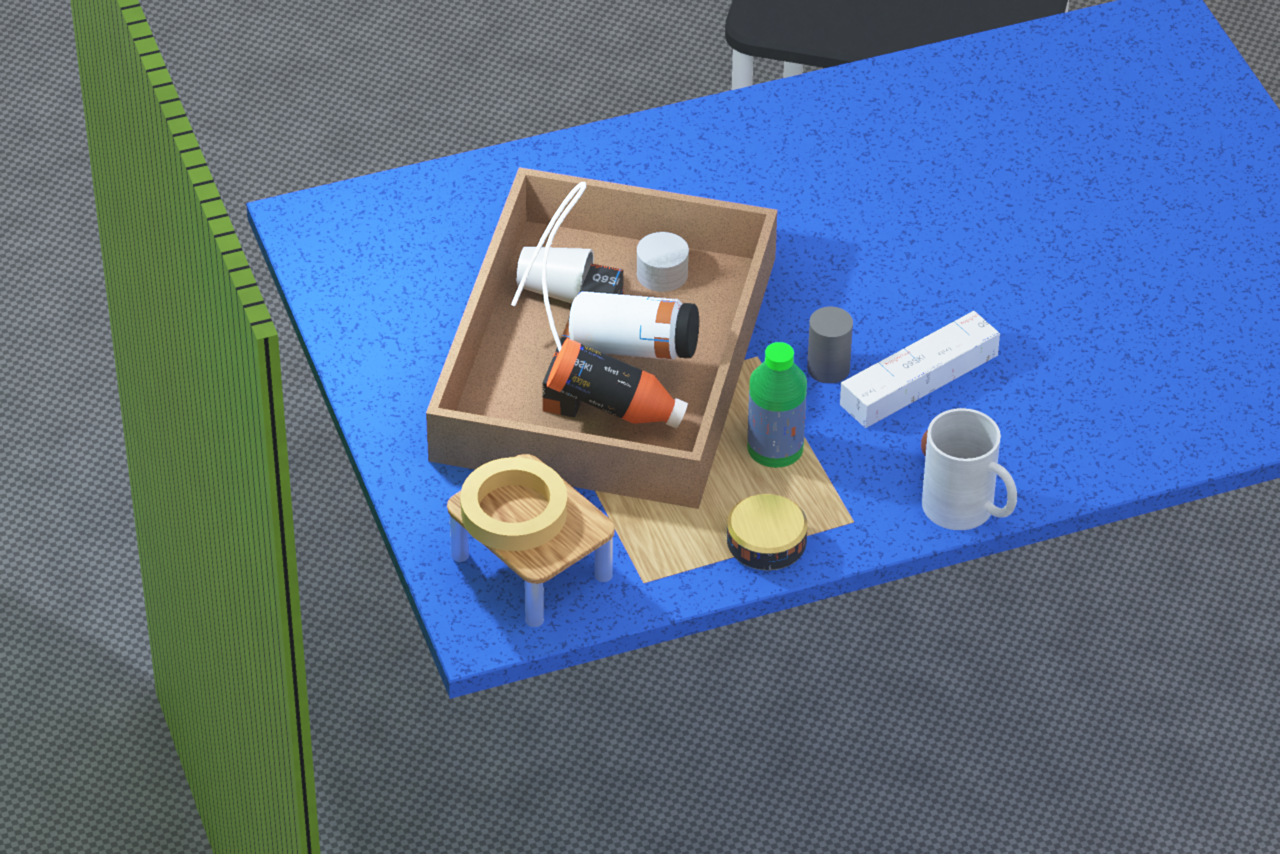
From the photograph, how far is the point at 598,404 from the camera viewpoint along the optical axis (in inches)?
170.53

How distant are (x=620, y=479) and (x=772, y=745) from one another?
0.929m

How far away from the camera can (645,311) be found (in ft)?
14.257

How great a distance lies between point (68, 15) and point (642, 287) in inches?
73.72

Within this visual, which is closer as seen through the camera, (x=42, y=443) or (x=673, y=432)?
(x=673, y=432)

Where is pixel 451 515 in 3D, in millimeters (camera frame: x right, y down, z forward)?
(-197, 92, 4201)

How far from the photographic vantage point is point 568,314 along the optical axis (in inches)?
177.50

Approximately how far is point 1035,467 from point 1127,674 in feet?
3.082

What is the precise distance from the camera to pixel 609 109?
19.642 feet

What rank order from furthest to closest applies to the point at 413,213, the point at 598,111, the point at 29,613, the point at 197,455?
1. the point at 598,111
2. the point at 29,613
3. the point at 413,213
4. the point at 197,455

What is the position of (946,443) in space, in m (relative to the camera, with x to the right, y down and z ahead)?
(0.327, 0.018, 4.296)

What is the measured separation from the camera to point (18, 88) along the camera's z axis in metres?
6.011

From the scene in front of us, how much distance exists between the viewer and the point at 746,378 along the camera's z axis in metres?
4.445

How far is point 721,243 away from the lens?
456.7 cm

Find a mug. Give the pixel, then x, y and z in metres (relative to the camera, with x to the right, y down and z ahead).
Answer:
[964, 470], at (0.341, 0.046, 4.223)

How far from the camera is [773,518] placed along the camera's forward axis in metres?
4.251

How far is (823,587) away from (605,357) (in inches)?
13.67

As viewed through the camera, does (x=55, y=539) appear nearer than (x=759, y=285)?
No
